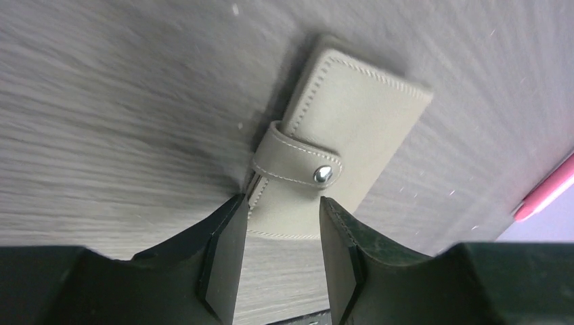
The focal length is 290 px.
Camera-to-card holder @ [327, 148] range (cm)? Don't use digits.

Fourteen centimetres

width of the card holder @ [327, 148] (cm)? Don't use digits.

Ten centimetres

